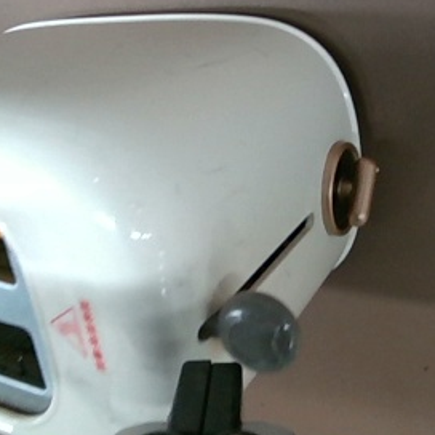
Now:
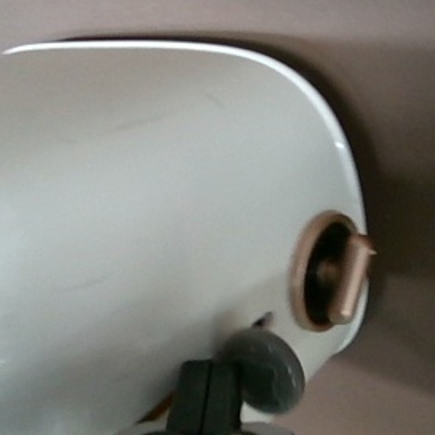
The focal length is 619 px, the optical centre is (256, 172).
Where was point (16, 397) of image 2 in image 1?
[176, 246]
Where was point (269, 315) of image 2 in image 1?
[309, 218]
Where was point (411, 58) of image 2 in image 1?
[394, 23]
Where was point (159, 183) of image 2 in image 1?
[240, 102]
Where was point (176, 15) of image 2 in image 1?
out of view
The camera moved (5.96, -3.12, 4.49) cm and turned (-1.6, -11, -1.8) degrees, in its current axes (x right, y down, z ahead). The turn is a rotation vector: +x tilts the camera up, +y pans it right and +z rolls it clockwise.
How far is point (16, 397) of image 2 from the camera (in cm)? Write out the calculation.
In image 1: (176, 246)
Lens distortion: small
Without the rotation = (176, 246) rotated by (1.6, 11, 1.8) degrees = (293, 227)
Parallax in x = 293 - 16 = 277 px
Pixels from centre = 293 - 256 = 37 px
Depth = (focal length * move right - pixels from centre * move ahead) / parallax = (619 * 5.96 - 37 * 4.49) / 277 = (3689.24 - 166.13) / 277 = 3523.11 / 277 = 12.7 cm
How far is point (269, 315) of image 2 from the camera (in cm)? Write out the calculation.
In image 1: (309, 218)
Lens distortion: small
Without the rotation = (309, 218) rotated by (1.6, 11, 1.8) degrees = (431, 206)
Parallax in x = 431 - 269 = 162 px
Pixels from centre = 431 - 256 = 175 px
Depth = (focal length * move right - pixels from centre * move ahead) / parallax = (619 * 5.96 - 175 * 4.49) / 162 = (3689.24 - 785.75) / 162 = 2903.49 / 162 = 17.9 cm
